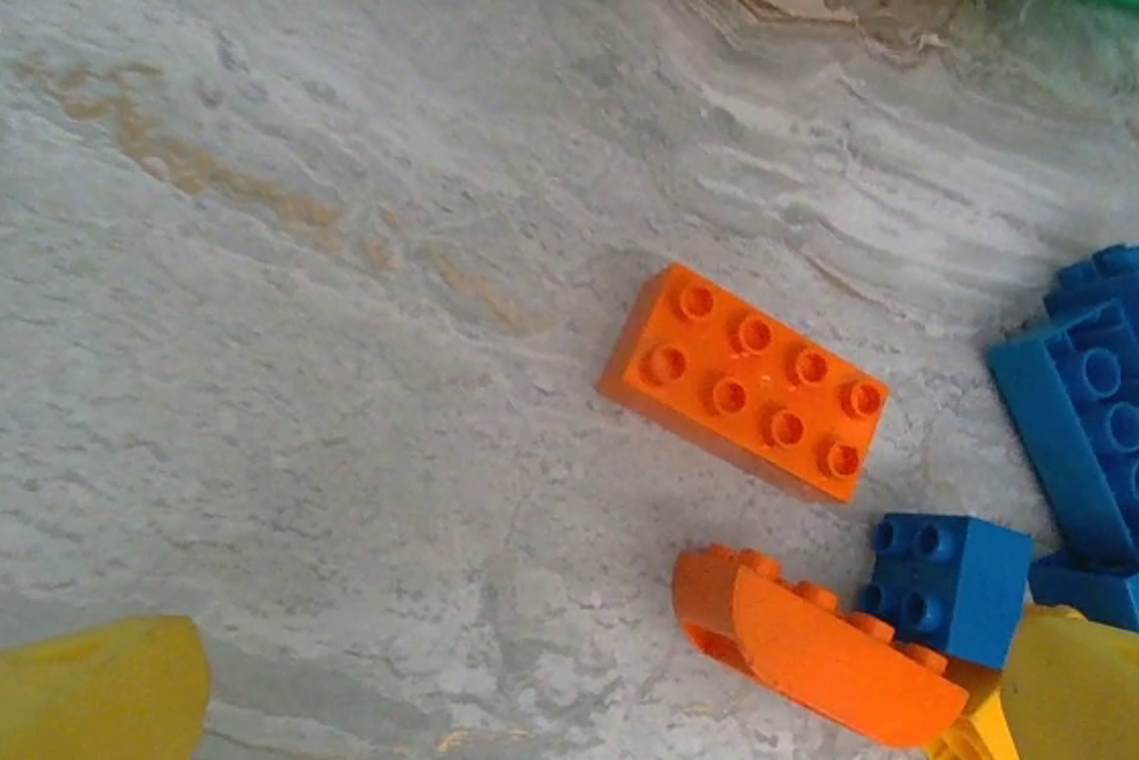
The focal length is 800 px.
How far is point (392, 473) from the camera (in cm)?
17.7
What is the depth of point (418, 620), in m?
0.17
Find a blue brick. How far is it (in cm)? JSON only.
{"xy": [946, 583], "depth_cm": 18.3}
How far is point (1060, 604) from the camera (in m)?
0.21
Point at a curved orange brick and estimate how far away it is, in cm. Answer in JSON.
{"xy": [775, 630], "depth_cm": 16.4}
